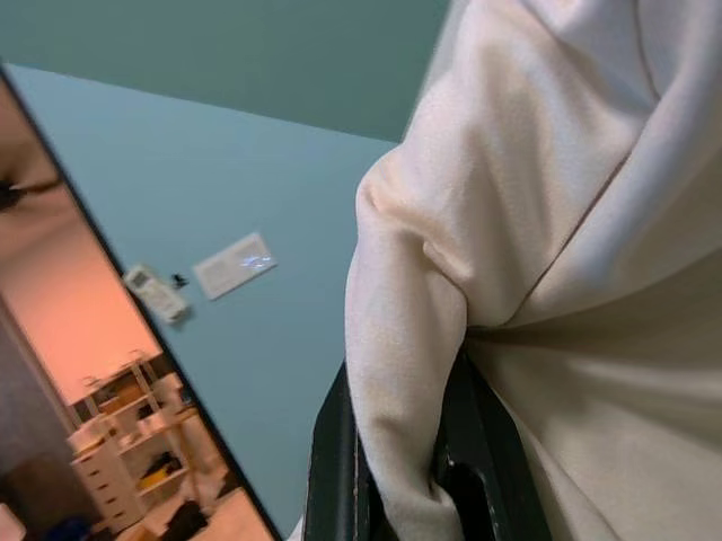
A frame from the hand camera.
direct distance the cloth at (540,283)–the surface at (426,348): 2.7 cm
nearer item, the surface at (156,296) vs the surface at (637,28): the surface at (637,28)
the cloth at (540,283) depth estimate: 8.3 cm
